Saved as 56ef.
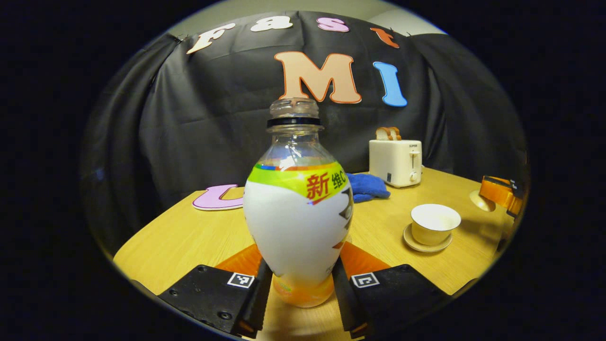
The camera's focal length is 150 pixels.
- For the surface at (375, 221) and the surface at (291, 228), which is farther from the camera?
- The surface at (375, 221)
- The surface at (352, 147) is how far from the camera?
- Approx. 28.6 inches
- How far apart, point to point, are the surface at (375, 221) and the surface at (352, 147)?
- Approx. 20.5 inches
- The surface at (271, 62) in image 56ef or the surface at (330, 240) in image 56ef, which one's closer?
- The surface at (330, 240) in image 56ef
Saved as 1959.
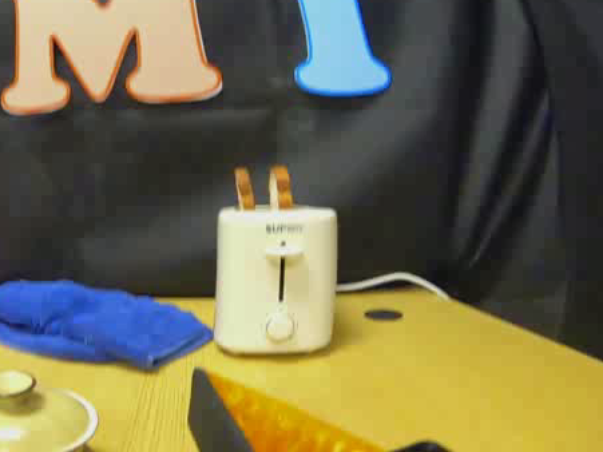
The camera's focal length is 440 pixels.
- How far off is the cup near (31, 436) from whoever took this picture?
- Approx. 6.3 inches
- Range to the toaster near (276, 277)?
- Approx. 18.3 inches
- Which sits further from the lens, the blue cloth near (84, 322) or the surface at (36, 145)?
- The surface at (36, 145)
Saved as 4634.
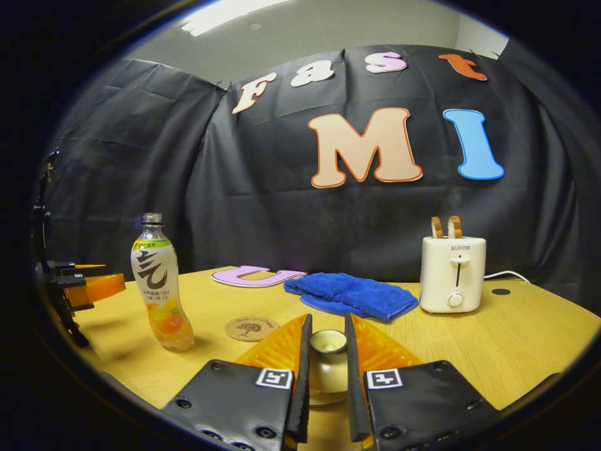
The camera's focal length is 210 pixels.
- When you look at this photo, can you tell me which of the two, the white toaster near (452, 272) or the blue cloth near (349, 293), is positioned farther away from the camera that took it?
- The blue cloth
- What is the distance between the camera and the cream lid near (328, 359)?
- Approx. 3.7 inches
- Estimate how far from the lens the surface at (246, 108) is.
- Approx. 37.6 inches
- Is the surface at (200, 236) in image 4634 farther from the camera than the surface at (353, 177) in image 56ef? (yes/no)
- Yes
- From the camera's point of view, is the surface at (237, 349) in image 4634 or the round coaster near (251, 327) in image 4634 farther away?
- The round coaster near (251, 327) in image 4634
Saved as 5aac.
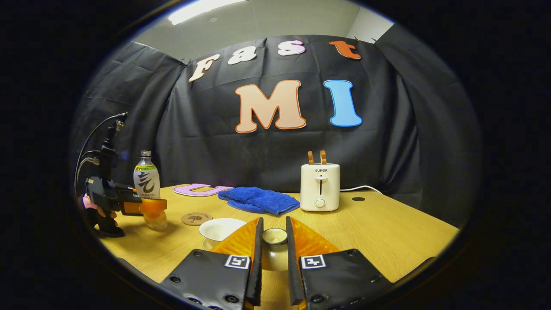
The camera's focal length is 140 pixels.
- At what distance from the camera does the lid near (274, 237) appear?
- Approx. 4.4 inches
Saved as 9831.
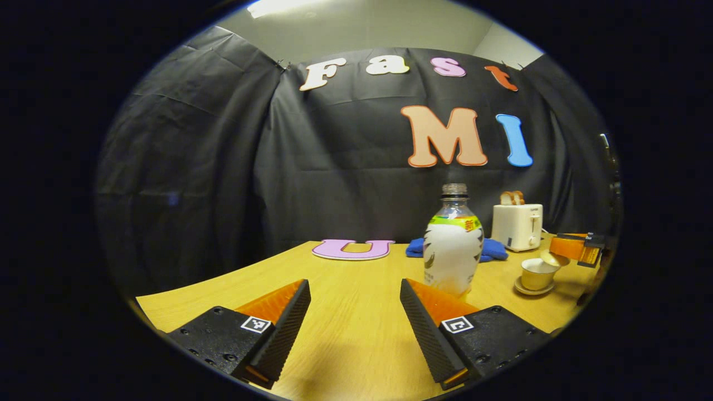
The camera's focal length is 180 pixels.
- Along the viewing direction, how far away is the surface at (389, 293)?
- Approx. 11.9 inches
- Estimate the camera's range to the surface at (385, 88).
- Approx. 28.4 inches
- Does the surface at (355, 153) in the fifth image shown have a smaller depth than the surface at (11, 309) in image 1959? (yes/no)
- No
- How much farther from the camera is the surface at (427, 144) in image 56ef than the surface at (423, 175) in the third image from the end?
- 8.2 inches
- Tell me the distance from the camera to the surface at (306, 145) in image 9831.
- Approx. 32.5 inches
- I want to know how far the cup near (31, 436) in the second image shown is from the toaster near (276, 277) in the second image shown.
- Approx. 12.8 inches
